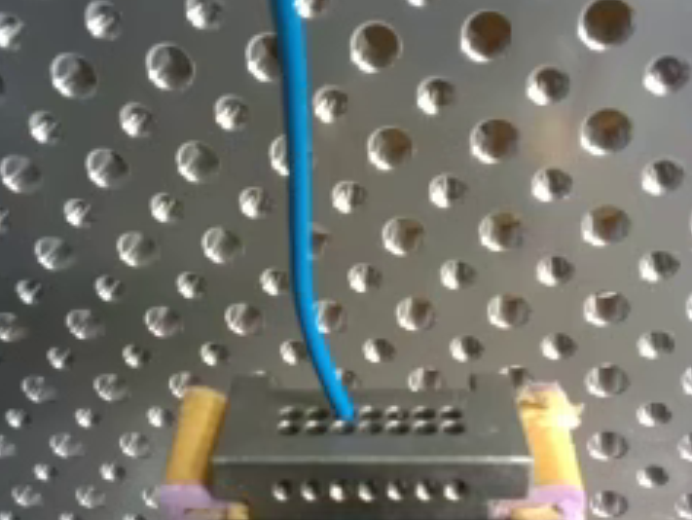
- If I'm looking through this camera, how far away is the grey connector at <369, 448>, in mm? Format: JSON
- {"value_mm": 115}
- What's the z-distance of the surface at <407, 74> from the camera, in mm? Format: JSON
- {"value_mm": 162}
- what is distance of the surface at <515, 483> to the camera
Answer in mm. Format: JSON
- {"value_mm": 112}
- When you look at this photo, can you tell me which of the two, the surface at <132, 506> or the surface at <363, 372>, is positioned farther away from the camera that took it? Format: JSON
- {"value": "surface at <132, 506>"}
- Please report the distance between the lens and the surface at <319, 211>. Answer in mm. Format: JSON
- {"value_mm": 181}
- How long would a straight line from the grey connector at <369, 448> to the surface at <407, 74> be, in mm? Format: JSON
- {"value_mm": 75}
